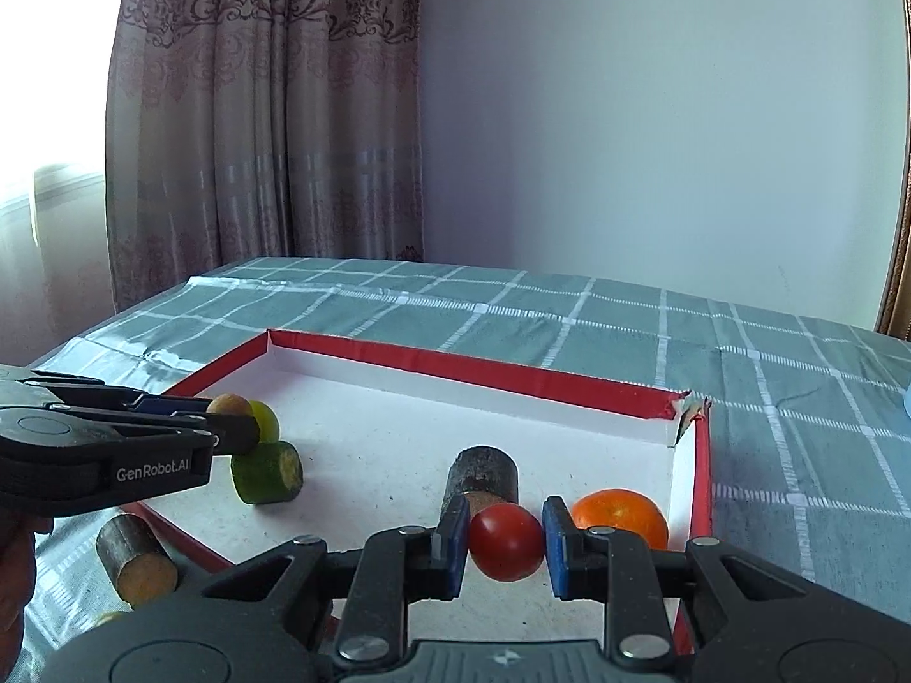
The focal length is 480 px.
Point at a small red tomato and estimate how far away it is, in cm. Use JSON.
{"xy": [504, 534], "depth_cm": 12.3}
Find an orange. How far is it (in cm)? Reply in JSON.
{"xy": [614, 508], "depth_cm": 19.0}
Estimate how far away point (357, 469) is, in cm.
25.7
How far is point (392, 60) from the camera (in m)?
1.075
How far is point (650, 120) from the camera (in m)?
0.907
